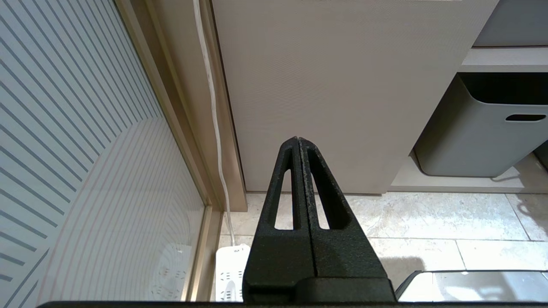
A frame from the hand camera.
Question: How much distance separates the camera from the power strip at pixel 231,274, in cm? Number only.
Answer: 67.4

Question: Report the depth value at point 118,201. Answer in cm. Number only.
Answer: 33.2

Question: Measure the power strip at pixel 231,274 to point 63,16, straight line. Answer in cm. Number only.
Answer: 60.0

